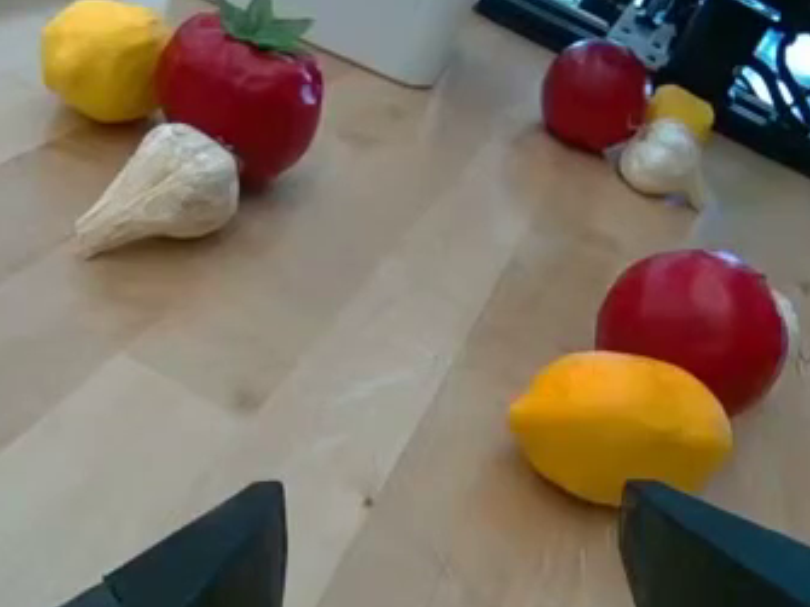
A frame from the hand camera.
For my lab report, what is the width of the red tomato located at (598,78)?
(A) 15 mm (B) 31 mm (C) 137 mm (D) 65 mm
(D) 65 mm
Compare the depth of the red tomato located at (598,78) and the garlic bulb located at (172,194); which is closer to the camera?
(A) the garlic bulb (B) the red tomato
(A) the garlic bulb
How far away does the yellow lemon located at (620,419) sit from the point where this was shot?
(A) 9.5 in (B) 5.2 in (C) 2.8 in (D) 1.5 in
(A) 9.5 in
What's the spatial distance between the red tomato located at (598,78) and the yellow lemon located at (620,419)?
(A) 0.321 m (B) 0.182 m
(A) 0.321 m
